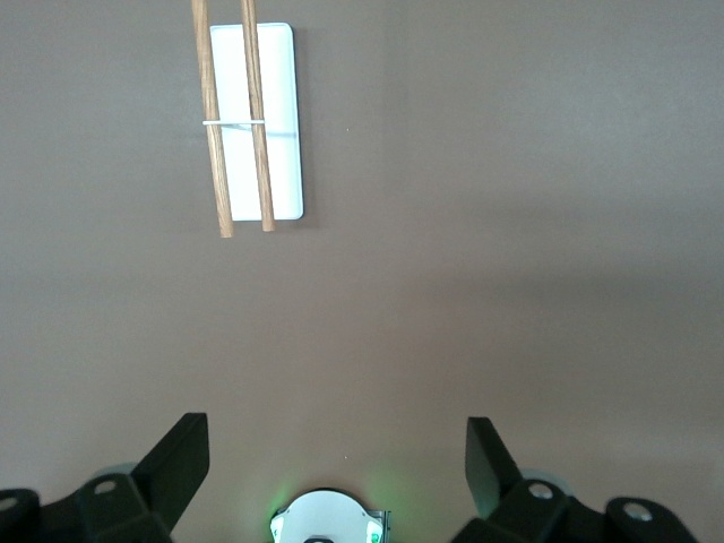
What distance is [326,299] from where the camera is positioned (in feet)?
2.077

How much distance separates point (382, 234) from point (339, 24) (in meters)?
0.268

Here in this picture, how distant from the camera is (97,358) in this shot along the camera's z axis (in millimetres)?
671

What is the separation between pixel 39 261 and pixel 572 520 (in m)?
0.748

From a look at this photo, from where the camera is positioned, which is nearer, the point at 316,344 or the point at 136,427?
the point at 316,344

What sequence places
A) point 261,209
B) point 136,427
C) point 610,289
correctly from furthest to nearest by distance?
point 136,427, point 610,289, point 261,209

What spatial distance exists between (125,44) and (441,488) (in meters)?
0.789

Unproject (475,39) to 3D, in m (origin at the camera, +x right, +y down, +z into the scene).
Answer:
(0.135, -0.292, 0.535)

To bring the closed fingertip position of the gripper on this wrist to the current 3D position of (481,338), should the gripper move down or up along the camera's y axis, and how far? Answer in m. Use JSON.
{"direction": "down", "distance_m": 0.029}

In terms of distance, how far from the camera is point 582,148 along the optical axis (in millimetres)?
566

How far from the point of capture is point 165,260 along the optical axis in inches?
24.63

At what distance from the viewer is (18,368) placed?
0.679m

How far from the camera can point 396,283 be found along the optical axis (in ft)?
2.045

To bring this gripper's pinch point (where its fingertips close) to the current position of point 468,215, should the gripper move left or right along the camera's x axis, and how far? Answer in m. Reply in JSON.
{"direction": "right", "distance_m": 0.150}

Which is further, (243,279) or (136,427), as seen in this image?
(136,427)

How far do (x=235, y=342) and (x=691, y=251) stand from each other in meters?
0.659

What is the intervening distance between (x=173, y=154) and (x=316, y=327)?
308 mm

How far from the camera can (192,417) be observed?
0.491ft

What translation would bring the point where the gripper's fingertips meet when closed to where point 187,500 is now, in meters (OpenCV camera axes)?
(-0.045, 0.007, -0.031)

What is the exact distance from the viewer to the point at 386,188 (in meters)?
0.588

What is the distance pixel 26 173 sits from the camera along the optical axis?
1.959ft

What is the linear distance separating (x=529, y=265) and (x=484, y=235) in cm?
7.7

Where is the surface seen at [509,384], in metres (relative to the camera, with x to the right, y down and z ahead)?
(0.218, 0.163, 0.660)

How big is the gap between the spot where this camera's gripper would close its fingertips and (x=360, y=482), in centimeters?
61.9

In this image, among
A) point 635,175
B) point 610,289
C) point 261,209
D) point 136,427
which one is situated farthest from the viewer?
point 136,427

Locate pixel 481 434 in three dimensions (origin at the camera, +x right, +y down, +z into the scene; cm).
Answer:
(3.6, 4.9, 13.5)
